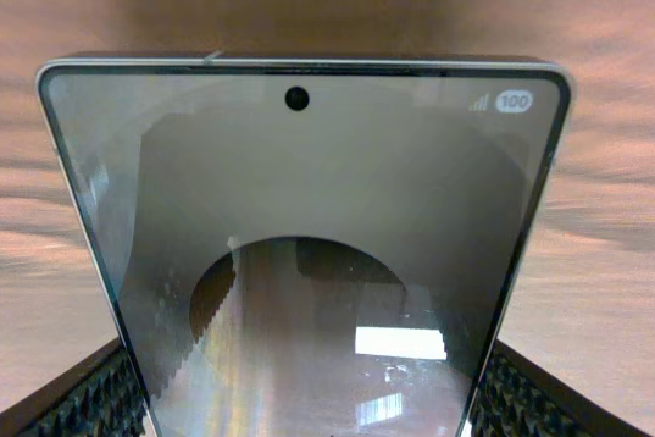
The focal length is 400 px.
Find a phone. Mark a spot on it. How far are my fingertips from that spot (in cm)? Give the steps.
Where the fingertips would meet: pixel (310, 358), depth ~ 9.5 cm
Phone: pixel (306, 191), depth ~ 6.6 cm
Ahead = object depth - fingertip depth = 6.6 - 9.5 = -2.9 cm
Right of the fingertips ~ 0.0 cm
Down from the fingertips ~ -3.8 cm
Distance = sqrt(ahead**2 + right**2 + down**2) = sqrt((-2.9)**2 + 0.0**2 + (-3.8)**2) = 4.8 cm
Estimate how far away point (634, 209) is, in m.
0.123
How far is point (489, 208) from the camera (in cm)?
6.6
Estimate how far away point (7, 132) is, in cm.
11.4
